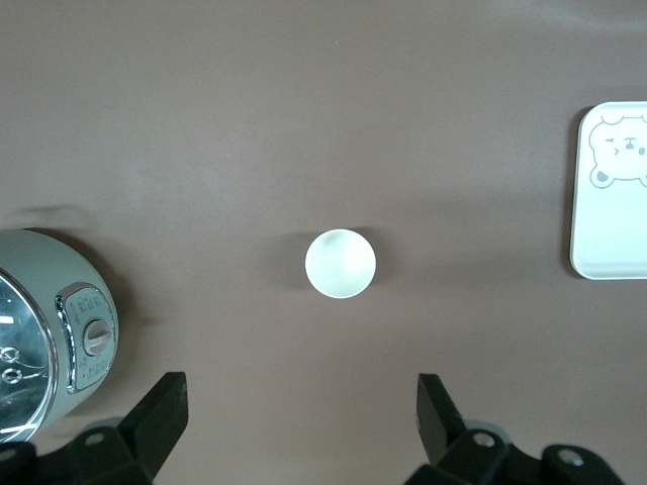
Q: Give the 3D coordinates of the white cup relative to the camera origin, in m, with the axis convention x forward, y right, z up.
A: 0.433, 0.015, -0.012
